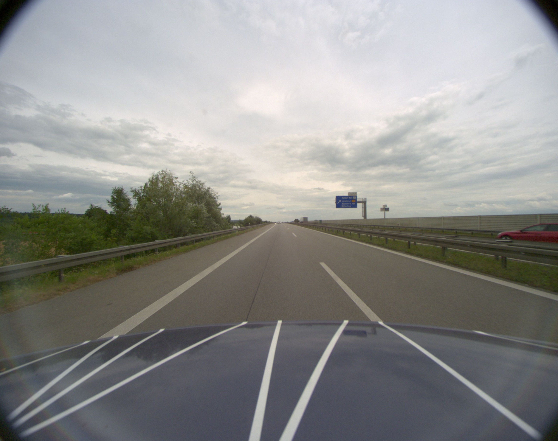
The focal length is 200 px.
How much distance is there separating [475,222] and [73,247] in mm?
33796

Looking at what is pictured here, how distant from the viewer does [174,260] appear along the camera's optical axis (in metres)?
8.78

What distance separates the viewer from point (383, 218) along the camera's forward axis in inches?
1668

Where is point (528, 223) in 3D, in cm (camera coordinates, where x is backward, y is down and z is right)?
(-1692, 7, 2144)

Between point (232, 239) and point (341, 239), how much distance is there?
32.5 feet

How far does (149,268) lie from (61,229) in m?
6.65

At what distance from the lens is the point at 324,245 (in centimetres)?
1264

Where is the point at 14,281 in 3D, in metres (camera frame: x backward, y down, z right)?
(-4.06, 1.22, -5.51)

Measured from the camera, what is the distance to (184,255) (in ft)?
32.6

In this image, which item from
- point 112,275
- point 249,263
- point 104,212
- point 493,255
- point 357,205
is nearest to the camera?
point 493,255

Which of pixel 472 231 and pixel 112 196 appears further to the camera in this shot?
pixel 472 231

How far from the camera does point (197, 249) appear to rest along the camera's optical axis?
1178 cm

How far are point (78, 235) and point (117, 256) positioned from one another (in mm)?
6999

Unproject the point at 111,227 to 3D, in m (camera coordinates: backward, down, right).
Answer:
(-17.20, 0.40, -14.79)

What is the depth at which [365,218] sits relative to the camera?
170ft

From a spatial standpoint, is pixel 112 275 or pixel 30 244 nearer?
pixel 112 275

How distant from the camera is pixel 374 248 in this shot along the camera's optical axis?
10.7 meters

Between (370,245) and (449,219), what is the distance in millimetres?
21260

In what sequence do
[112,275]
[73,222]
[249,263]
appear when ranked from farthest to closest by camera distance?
[73,222] → [249,263] → [112,275]

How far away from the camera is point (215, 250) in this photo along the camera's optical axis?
11429mm

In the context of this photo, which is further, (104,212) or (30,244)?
(104,212)

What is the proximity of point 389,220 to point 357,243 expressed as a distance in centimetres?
3200

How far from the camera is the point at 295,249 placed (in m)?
11.0
